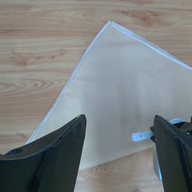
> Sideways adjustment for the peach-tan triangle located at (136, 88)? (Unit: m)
0.038 m right, roughly.
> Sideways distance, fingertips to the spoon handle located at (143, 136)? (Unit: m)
From here, 0.049 m right.
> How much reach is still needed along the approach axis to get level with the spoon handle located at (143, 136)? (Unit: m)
0.096 m from the fingertips.
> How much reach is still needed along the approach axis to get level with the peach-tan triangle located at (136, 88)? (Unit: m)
That'd be 0.214 m.
